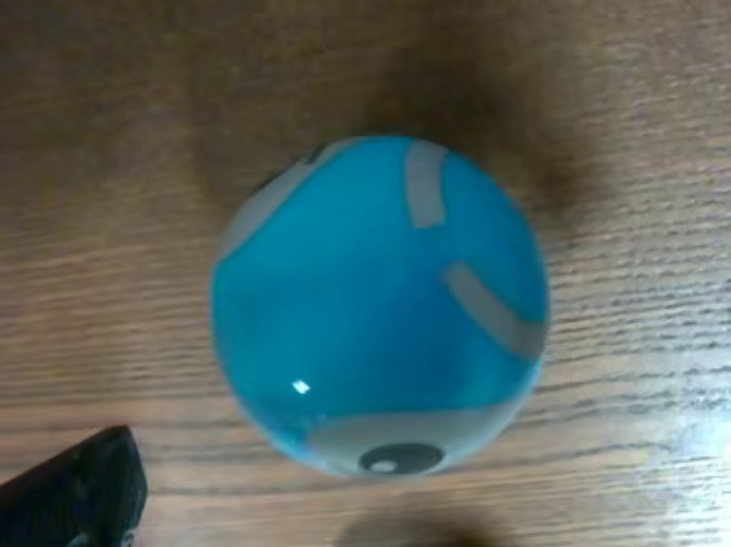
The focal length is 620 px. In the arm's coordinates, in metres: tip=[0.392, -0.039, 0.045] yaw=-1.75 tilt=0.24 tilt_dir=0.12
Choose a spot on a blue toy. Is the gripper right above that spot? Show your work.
Blue toy: pixel (378, 285)
Where the gripper would land: (442, 461)
Error right in the picture ≈ -0.008 m
Error up in the picture ≈ 0.028 m
Picture right, in the arm's axes = (cos(yaw), sin(yaw)) = (cos(-1.75), sin(-1.75)) = (-0.178, -0.984)
Picture up, in the arm's axes = (-sin(yaw), cos(yaw)) = (0.984, -0.178)
Move = error right × picture right + error up × picture up = -0.008 × (-0.178, -0.984) + 0.028 × (0.984, -0.178) = (0.029, 0.003) m
Target = tip + move = (0.392, -0.039) + (0.029, 0.003) = (0.421, -0.036) m
Distance to move = √(0.029² + 0.003²) = 0.029 m
Lined up (within 0.02 m)? 0.029 ≥ 0.02, so no
